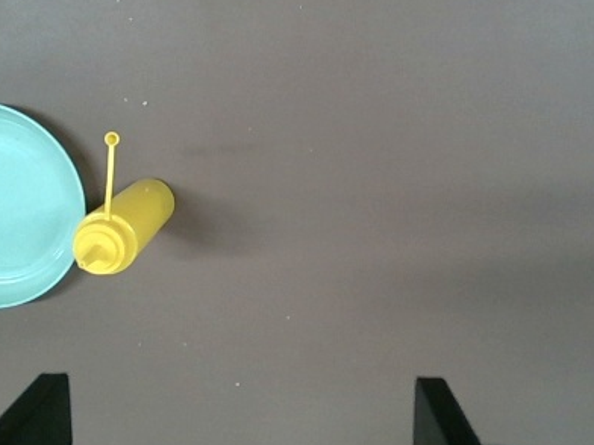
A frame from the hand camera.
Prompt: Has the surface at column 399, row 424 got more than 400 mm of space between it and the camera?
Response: yes

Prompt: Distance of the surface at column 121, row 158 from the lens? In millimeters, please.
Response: 548 mm

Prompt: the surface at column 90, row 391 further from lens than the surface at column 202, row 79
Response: yes

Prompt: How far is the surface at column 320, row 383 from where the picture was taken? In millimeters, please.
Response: 607 mm

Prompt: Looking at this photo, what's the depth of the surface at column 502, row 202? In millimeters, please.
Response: 558 mm

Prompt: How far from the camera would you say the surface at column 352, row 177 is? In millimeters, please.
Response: 552 mm

